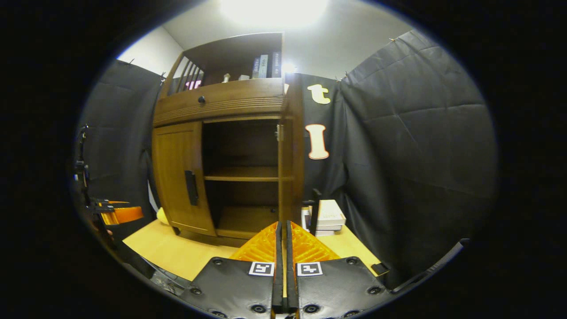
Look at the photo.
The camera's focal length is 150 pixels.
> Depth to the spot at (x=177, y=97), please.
35.3 cm
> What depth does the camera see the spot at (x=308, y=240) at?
9.8 cm
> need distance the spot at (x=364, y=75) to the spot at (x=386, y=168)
70.1 cm
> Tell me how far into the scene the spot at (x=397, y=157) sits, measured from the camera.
53.2 cm
